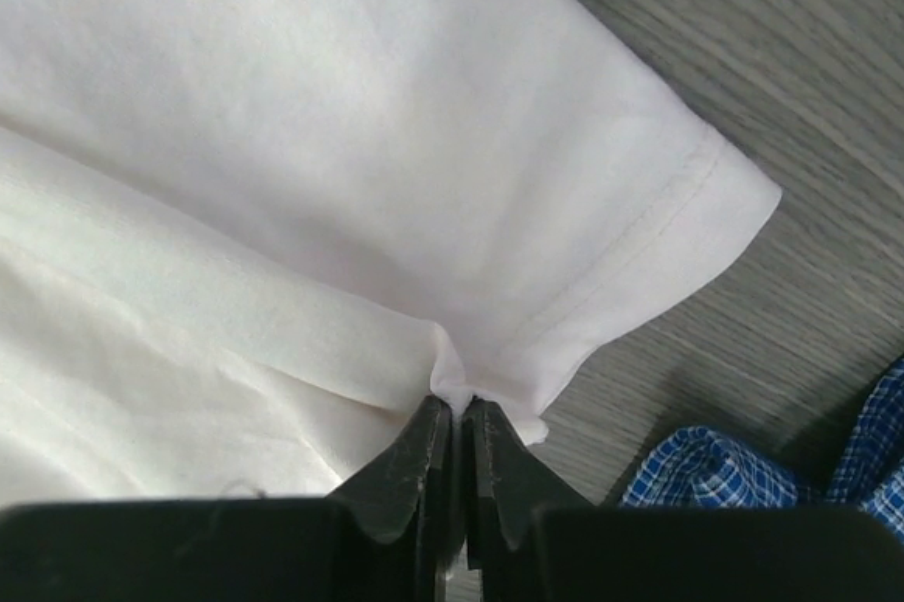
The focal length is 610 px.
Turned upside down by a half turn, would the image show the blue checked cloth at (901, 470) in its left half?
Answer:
Yes
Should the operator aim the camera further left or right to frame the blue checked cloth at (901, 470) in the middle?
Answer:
Right
